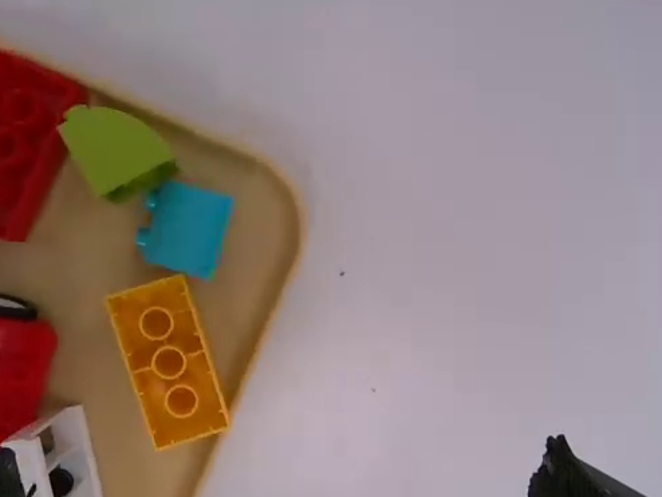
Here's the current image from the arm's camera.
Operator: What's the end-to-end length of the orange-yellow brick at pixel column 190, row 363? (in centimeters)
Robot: 6.5
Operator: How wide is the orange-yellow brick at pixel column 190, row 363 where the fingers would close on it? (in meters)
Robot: 0.033
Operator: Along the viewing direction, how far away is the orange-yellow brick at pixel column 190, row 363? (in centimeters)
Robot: 20.9
